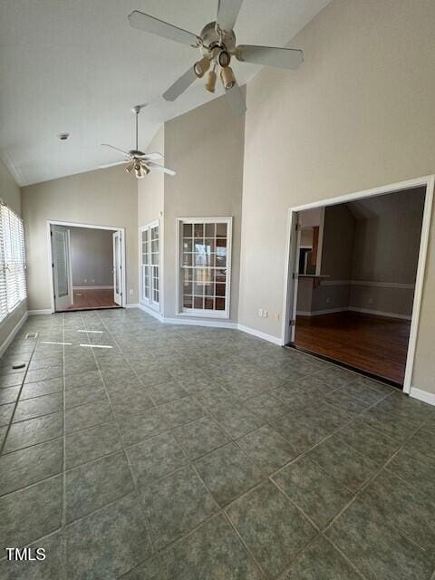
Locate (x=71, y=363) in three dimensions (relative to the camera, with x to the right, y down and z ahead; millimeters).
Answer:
(-1827, 922, 3111)

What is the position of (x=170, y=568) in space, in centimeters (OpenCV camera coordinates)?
(-20, 117, 104)

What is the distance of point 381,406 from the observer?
231cm

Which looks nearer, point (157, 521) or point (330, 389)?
point (157, 521)

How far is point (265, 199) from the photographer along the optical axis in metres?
4.07

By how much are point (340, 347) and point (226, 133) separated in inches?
165

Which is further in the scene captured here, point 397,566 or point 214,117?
point 214,117

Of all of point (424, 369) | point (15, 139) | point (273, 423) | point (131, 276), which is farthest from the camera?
point (131, 276)

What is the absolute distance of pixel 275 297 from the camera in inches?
156

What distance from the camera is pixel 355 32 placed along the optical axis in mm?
2768

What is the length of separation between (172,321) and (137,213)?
126 inches

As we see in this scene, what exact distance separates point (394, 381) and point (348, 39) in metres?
3.89

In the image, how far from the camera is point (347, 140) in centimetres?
288

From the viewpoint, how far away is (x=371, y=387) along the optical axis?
2668 mm

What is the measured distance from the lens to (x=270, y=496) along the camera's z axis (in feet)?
4.58

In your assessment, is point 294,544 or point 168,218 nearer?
point 294,544

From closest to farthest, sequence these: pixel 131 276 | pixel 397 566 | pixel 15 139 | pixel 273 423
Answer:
pixel 397 566
pixel 273 423
pixel 15 139
pixel 131 276

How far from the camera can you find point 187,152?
4.75 metres

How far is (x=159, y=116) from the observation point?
4.48 m

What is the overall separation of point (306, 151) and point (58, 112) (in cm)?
324

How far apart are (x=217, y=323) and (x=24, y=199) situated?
4871 millimetres

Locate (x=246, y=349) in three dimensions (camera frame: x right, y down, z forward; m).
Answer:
(0.43, 0.89, 3.73)

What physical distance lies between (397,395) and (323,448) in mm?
1283
